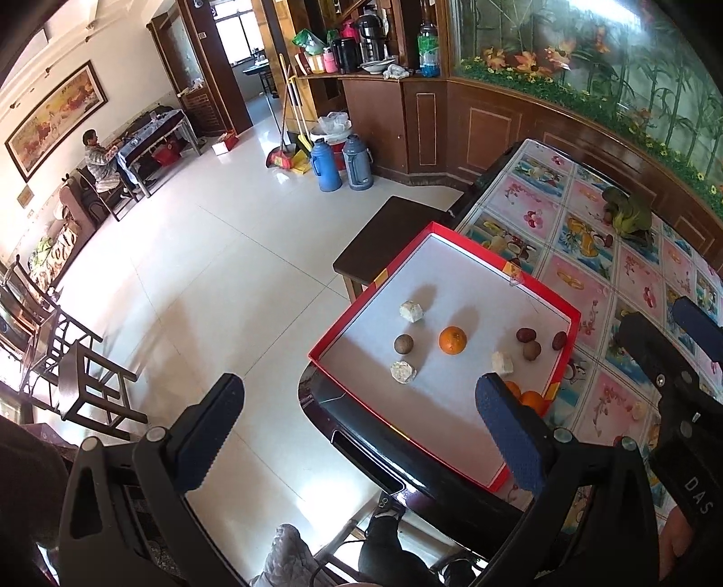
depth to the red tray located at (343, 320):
337 mm
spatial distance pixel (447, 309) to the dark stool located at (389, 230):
519 mm
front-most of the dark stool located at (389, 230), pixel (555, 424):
pixel (555, 424)
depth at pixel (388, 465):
269 mm
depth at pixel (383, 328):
343 mm
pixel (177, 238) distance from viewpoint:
1810 mm
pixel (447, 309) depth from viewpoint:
346 mm
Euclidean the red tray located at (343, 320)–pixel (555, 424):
301 mm
